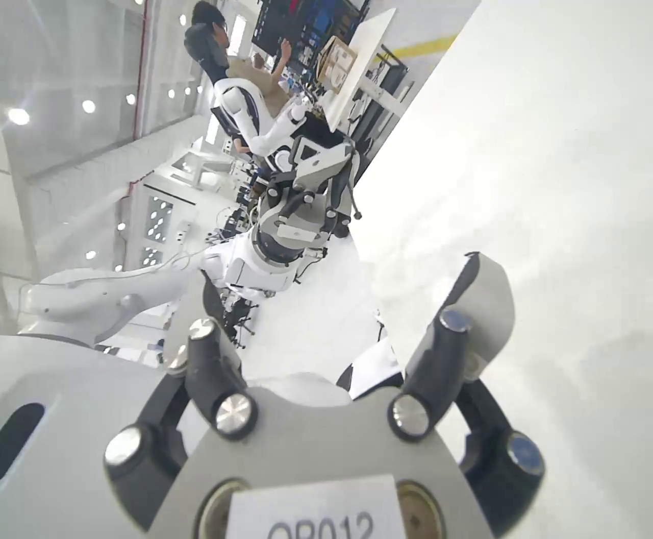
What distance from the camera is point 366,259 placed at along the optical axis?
46.1 cm

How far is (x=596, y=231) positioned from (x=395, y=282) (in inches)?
8.96

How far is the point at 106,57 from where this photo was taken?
3.212 m

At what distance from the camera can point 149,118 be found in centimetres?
401.1

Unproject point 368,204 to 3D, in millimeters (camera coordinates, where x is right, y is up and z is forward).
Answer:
(61, 111, 521)

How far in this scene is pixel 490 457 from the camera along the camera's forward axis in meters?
0.064

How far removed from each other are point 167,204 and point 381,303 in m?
5.103

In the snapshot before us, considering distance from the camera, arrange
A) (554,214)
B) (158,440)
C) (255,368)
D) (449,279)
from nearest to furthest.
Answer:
(158,440)
(554,214)
(449,279)
(255,368)

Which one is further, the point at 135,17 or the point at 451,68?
the point at 135,17

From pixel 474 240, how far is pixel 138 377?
0.495m

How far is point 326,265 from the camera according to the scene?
6.994 feet

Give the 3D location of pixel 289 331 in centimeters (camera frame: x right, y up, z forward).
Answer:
(-56.2, -83.7, 244.3)

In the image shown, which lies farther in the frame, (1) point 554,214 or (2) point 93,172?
(2) point 93,172

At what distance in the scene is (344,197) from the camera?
0.185m

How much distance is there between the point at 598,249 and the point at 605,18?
22.9 centimetres

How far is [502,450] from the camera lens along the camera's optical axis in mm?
62

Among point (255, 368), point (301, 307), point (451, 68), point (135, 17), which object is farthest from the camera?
point (135, 17)

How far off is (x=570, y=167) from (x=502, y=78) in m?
0.178

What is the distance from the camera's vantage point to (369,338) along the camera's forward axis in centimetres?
127.9

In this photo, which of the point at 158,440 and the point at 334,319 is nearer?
the point at 158,440

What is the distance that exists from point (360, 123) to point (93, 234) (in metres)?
4.706

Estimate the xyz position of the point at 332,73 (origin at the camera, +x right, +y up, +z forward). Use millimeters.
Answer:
(-52, 1060, 1341)

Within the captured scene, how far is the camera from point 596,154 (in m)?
0.191
